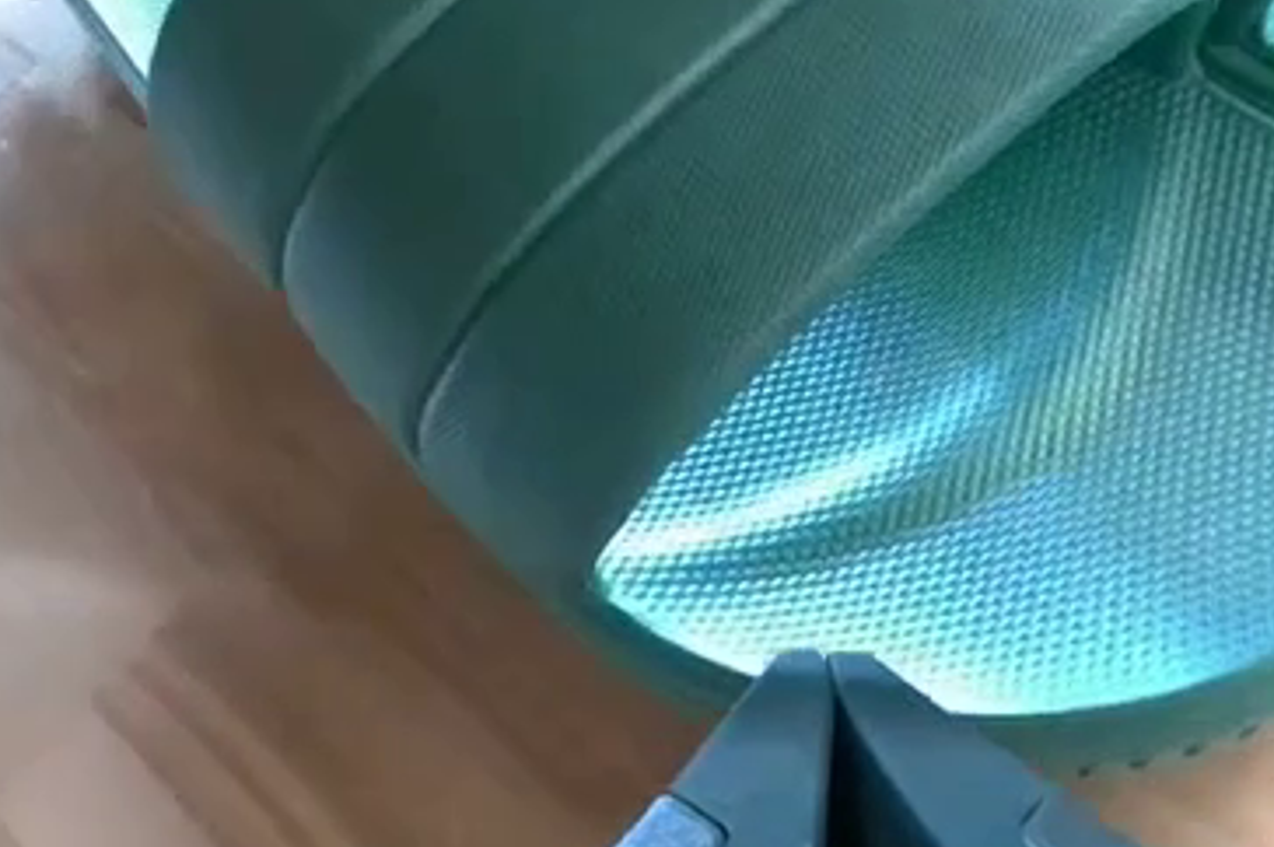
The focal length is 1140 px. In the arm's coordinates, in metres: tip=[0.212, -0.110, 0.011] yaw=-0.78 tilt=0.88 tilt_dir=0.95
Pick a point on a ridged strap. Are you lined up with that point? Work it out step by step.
Ridged strap: at (645, 159)
Going straight down, the gripper lands at: (862, 763)
Offset right in the image ~ -0.013 m
Offset up in the image ~ 0.043 m
Image right, in the arm's axes = (cos(yaw), sin(yaw)) = (cos(-0.78), sin(-0.78)) = (0.711, -0.703)
Image up, in the arm's axes = (-sin(yaw), cos(yaw)) = (0.703, 0.711)
Move = offset right * image right + offset up * image up = -0.013 * (0.711, -0.703) + 0.043 * (0.703, 0.711) = (0.021, 0.040) m
Target = tip + move = (0.212, -0.110) + (0.021, 0.040) = (0.233, -0.070) m
Distance to move = sqrt(0.021**2 + 0.040**2) = 0.045 m
Lined up (within 0.02 m)? 0.045 >= 0.02, so no
